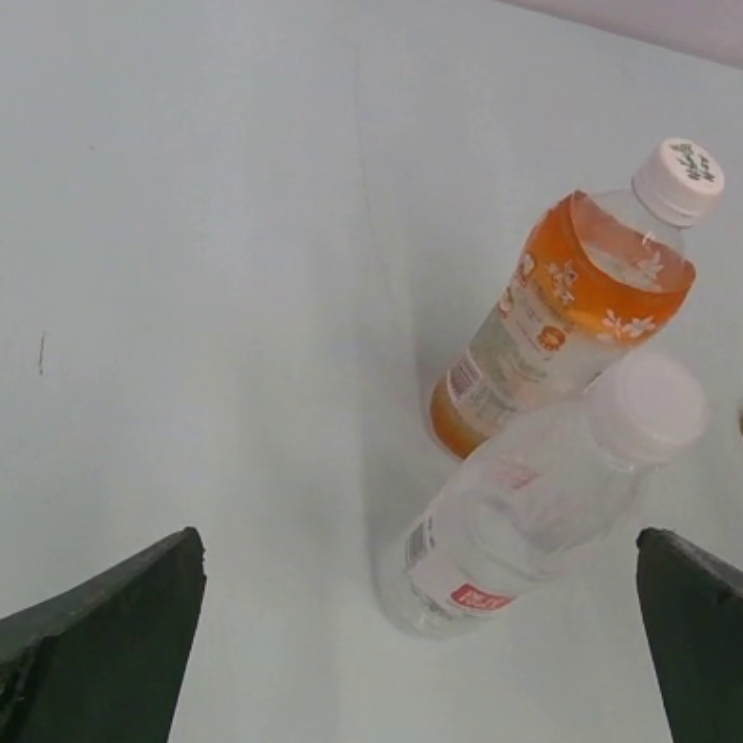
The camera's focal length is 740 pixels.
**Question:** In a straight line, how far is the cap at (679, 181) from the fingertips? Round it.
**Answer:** 8 inches.

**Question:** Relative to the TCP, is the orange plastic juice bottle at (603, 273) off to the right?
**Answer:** Yes.

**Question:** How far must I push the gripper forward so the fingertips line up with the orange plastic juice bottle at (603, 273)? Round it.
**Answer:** 6 inches.

